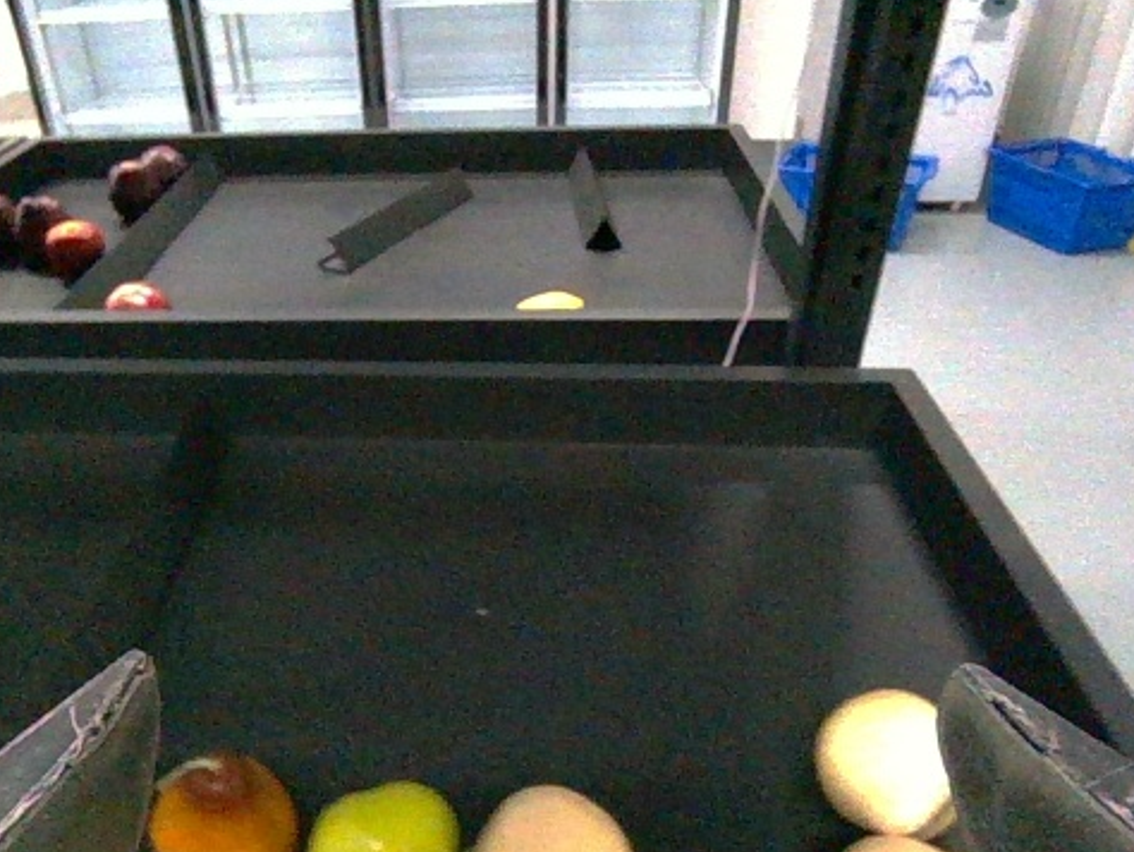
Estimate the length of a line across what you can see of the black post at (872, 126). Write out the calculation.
Real span ≈ 6.9 cm
Opposite edges: (829, 115), (915, 137)
Span in the image = √((915 - 829)² + (137 - 115)²) = 89 px
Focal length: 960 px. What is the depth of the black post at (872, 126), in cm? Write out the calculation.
Distance = focal length × real span / span in the image = 960 × 6.9 / 89 = 74.4 cm
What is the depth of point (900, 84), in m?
0.716
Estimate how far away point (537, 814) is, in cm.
49.0
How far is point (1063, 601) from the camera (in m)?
0.602
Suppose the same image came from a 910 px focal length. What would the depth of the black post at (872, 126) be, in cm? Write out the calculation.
Distance = focal length × real span / span in the image = 910 × 6.9 / 89 = 70.6 cm
